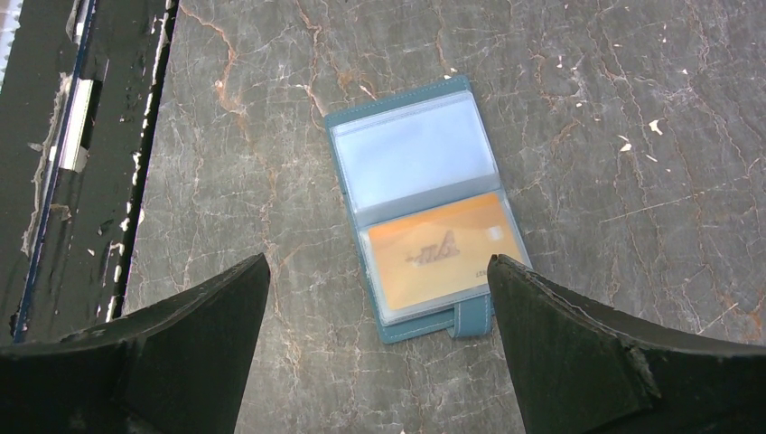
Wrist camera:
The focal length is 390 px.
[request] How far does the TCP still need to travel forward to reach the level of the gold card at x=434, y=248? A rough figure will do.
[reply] Moving straight along its axis, the tool tip reaches the level of the gold card at x=434, y=248 after 6 cm.
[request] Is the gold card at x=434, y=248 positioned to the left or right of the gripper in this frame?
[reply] In this image, the gold card at x=434, y=248 sits on the gripper's right.
